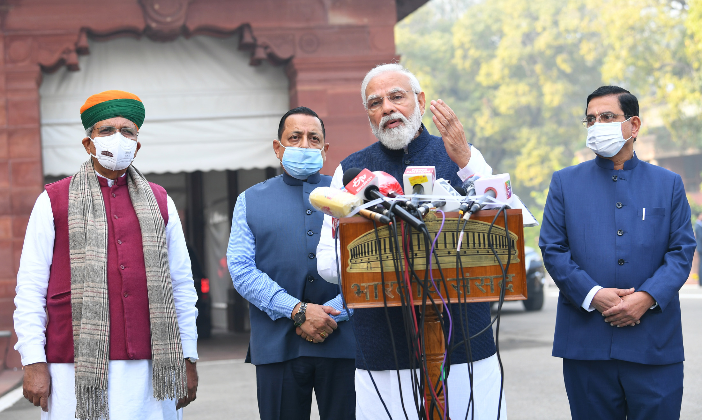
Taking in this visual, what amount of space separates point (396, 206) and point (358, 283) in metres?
0.30

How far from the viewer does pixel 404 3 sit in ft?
33.8

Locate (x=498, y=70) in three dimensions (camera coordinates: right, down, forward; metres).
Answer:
(7.65, -7.22, 37.78)

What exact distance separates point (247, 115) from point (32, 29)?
279cm

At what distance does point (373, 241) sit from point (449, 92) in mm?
40950

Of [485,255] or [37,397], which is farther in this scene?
[37,397]

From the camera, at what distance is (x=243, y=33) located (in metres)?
9.34

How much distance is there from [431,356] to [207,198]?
40.9 feet

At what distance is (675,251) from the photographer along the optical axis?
11.5 feet

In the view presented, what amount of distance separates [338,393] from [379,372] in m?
0.73

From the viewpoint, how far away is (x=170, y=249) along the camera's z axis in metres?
3.56

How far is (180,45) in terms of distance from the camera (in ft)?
31.6

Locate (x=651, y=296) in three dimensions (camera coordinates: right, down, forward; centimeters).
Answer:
(140, 40, 341)

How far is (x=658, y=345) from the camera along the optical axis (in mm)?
3426

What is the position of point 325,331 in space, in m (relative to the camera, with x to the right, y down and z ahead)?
(-0.13, 0.60, 3.62)

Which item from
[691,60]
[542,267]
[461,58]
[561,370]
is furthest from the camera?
[461,58]

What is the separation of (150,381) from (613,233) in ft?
7.54

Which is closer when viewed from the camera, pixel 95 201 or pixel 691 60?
pixel 95 201

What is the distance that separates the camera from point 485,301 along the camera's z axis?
2.44m

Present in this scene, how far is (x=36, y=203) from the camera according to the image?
324 cm

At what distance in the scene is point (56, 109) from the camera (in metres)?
9.27

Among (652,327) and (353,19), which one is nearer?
(652,327)

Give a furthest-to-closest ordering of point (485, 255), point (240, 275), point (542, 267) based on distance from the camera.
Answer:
point (542, 267), point (240, 275), point (485, 255)
